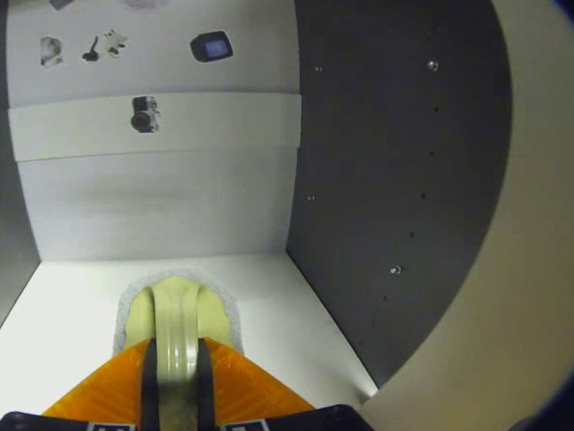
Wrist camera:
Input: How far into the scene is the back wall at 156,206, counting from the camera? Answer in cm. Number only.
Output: 35.6
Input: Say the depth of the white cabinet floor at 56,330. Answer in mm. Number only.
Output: 226
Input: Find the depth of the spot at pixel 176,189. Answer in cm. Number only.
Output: 35.6
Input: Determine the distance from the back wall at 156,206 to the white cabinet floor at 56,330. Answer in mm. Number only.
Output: 204
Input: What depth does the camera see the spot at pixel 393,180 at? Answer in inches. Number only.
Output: 9.6
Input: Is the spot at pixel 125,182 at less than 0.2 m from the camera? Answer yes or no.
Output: no
